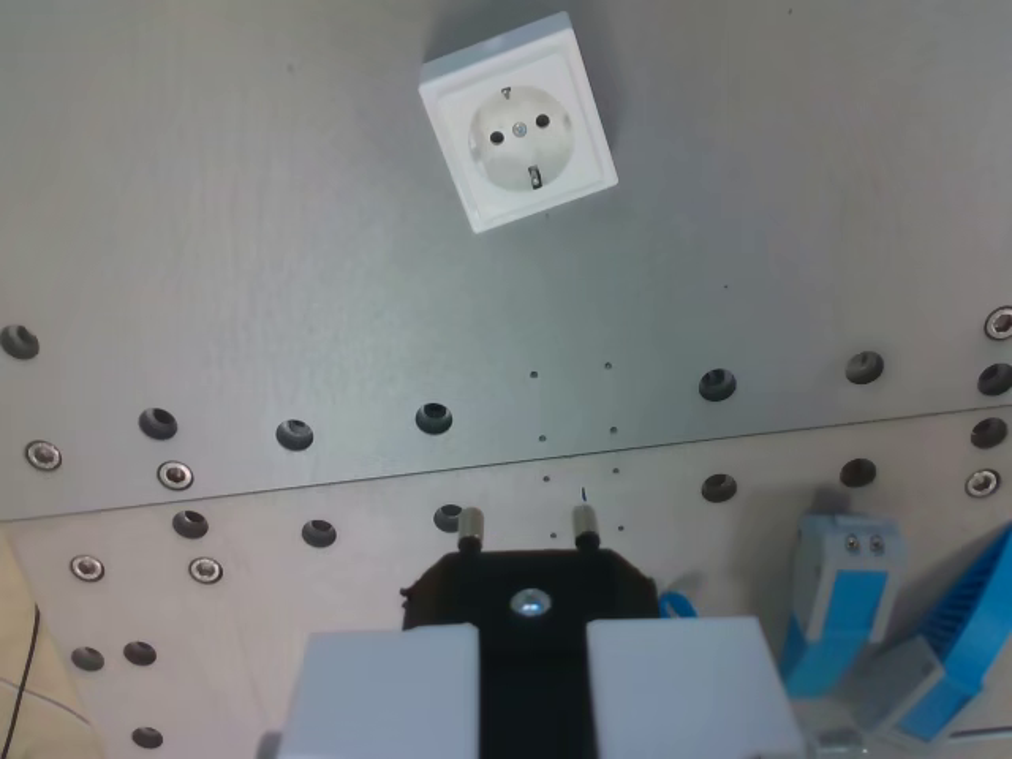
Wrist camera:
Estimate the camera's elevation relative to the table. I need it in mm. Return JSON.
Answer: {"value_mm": 417}
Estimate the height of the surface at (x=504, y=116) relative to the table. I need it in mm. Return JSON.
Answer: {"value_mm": 37}
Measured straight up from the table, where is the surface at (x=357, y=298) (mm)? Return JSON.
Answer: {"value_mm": 0}
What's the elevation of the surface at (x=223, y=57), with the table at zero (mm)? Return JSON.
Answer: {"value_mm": 0}
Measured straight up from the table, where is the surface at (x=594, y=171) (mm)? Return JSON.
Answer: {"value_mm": 52}
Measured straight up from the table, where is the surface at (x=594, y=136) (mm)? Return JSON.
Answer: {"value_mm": 50}
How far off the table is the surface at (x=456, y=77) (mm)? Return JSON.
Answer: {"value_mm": 48}
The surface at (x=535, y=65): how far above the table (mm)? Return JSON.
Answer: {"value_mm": 50}
